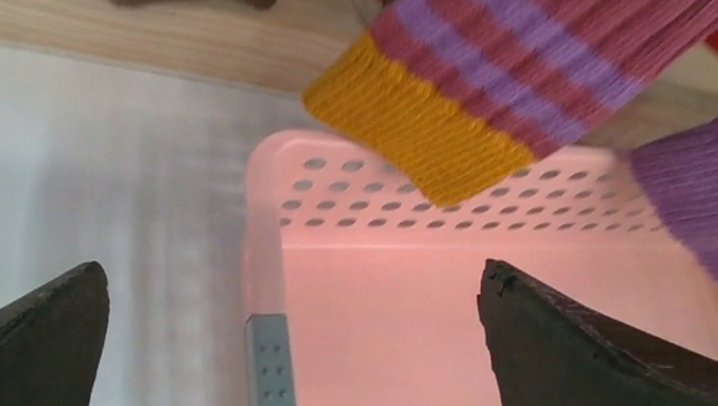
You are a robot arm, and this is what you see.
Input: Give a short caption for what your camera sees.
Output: Striped knitwear over a pink basket
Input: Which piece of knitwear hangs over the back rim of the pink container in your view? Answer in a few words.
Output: The striped one with a mustard end
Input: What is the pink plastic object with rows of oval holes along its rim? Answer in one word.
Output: Basket
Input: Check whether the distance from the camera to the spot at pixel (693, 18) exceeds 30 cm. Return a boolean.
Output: false
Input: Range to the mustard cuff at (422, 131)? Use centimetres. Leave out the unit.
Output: 21.3
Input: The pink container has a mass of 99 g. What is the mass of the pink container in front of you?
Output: The pink container has a mass of 99 g.
